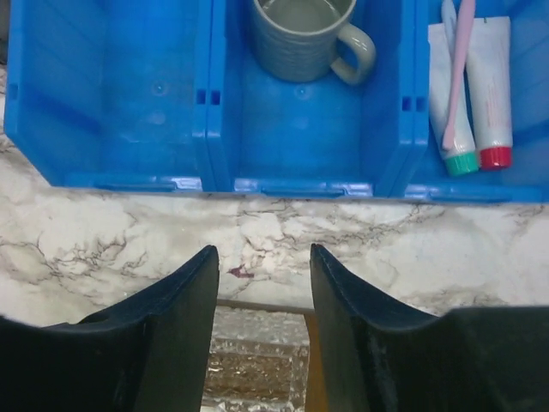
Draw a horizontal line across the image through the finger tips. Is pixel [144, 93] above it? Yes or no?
Yes.
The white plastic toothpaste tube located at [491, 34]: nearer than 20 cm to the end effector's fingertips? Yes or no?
no
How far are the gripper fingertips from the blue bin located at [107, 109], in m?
I'd put it at 0.299 m.
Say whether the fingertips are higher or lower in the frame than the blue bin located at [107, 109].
The fingertips are lower in the frame.
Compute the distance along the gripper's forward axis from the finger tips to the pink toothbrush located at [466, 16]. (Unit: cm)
Roughly 29.1 cm ahead of the tips.
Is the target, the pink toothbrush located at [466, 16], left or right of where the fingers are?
The answer is right.
